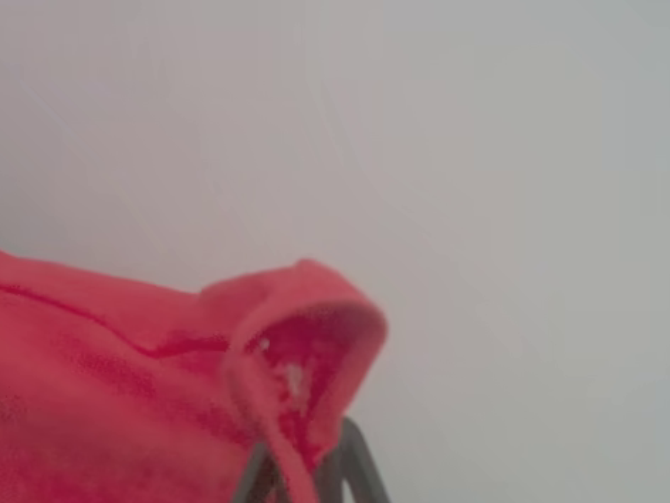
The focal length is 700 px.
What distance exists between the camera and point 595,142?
0.256 m

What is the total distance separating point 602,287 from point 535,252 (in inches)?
1.15

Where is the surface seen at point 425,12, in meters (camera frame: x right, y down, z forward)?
(0.031, -0.082, 0.253)

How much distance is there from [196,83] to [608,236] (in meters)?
0.171

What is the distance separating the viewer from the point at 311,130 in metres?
0.283

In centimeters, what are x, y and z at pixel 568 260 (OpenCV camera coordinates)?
(9.0, 0.4, 27.9)

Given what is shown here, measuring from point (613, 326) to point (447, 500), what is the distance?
0.426 ft

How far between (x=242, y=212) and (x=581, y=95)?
0.142 meters

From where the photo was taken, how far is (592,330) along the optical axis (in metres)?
0.289

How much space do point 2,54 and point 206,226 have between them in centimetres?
11.6

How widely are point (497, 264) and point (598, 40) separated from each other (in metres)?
0.090

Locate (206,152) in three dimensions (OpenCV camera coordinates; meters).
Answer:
(-0.055, -0.041, 0.301)

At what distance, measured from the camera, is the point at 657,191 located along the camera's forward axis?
25.8 centimetres

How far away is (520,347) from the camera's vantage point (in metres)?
0.302

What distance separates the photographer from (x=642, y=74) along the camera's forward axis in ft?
0.797

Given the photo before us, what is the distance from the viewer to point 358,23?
0.854 feet

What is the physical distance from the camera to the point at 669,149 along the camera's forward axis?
25.1 cm

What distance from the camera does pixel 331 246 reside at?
30.4cm
